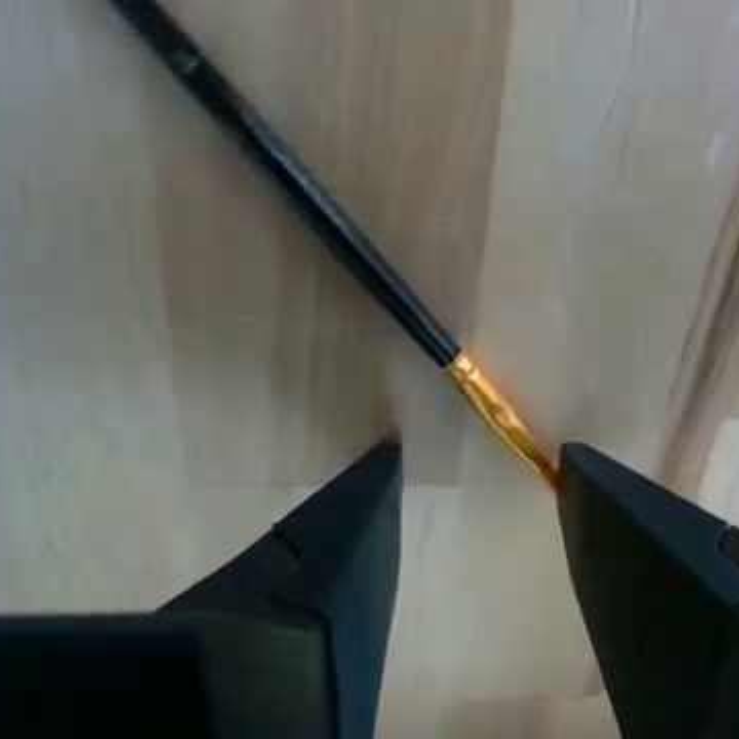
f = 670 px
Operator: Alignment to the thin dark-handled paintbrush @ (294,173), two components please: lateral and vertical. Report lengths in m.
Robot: left by 0.026 m, up by 0.049 m
